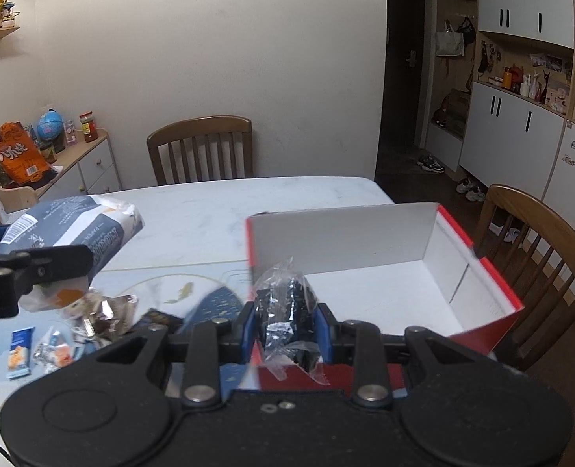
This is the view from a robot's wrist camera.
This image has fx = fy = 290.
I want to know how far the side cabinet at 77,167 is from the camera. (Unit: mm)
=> The side cabinet at 77,167 sits about 882 mm away.
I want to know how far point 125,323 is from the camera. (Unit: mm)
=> Point 125,323 sits about 339 mm away.
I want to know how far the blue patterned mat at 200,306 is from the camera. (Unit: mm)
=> The blue patterned mat at 200,306 sits about 380 mm away.
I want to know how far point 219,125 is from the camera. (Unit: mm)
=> Point 219,125 sits about 1152 mm away.
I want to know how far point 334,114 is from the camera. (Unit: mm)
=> Point 334,114 sits about 1213 mm away.
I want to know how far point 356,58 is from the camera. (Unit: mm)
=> Point 356,58 sits about 1069 mm away.
